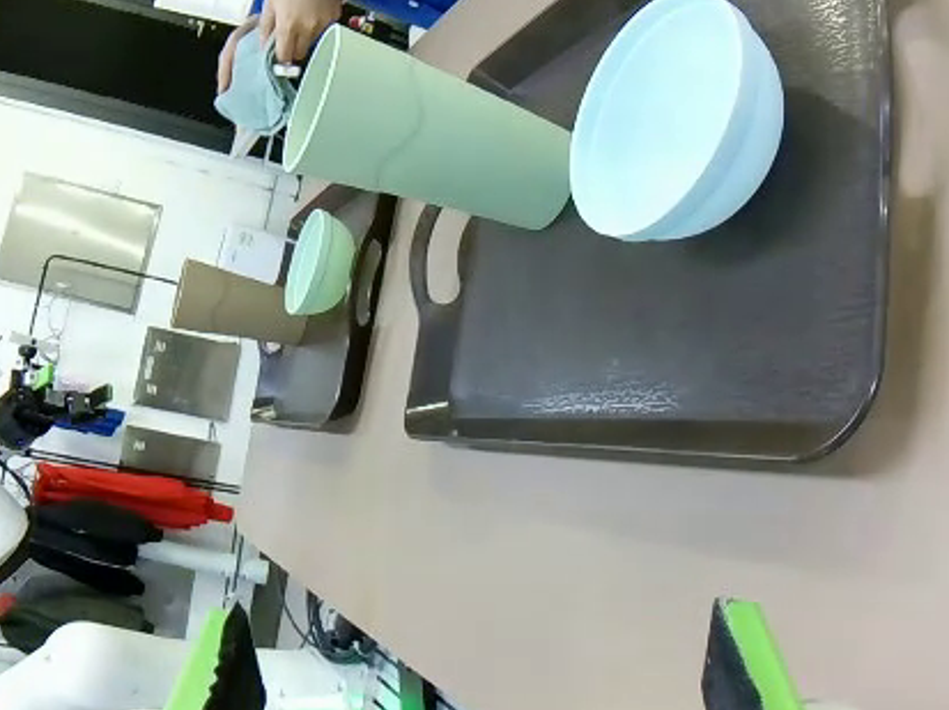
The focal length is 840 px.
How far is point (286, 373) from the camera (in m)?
1.040
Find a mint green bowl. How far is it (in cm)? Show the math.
Pixel: (315, 288)
Opposite edges: (311, 313), (333, 217)
Size in pixels = √((333 - 311)² + (313 - 217)²) = 98 px
True size ≈ 9.9 cm
Distance from the camera = focal length · true size / size in pixels = 840 · 9.9 / 98 = 84.9 cm
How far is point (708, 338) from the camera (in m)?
0.352
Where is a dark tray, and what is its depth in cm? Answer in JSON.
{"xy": [724, 345], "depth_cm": 34.2}
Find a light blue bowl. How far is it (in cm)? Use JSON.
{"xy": [679, 127], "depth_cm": 31.2}
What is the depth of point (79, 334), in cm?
412.3
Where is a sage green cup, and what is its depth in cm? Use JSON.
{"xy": [382, 122], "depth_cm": 41.8}
